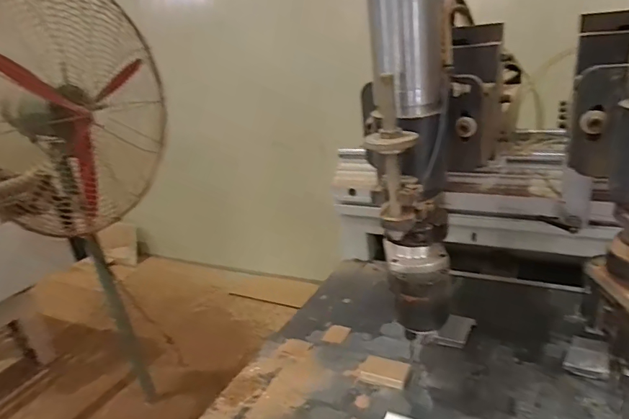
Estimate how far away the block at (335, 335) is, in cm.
76.2
